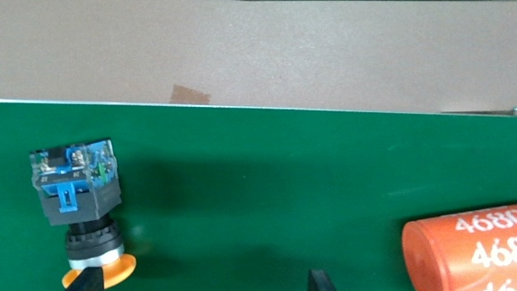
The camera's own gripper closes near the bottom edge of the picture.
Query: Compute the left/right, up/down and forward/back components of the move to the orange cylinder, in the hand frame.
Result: 12.7 cm to the right / 0.8 cm up / 0.6 cm forward
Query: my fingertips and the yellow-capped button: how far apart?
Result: 8.0 cm
